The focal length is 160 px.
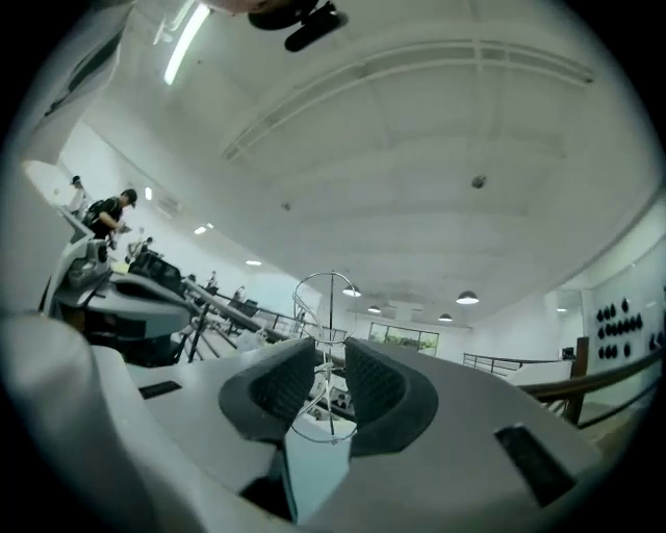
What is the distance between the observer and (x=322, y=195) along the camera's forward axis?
9.264ft

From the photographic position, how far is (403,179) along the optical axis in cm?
209.9

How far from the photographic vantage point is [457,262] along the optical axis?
2.941 meters

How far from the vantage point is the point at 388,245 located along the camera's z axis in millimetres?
3319

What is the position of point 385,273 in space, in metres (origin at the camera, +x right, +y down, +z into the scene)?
(1.436, 0.295, 4.141)

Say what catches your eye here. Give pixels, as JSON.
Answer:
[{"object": "glasses", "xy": [329, 311]}]

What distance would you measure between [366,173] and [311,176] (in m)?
0.960

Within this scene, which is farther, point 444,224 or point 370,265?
point 370,265

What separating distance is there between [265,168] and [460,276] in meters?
4.888

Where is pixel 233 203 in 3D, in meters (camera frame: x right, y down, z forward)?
(-2.069, -1.231, 2.856)

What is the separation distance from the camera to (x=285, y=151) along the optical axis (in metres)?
2.229

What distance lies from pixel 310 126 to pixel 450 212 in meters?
2.554

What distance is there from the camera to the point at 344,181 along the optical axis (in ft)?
8.077

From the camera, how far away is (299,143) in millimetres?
2068

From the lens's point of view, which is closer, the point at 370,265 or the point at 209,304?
the point at 209,304

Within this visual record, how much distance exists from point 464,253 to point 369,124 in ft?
9.656

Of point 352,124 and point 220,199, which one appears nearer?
point 352,124

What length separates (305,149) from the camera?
7.042 feet
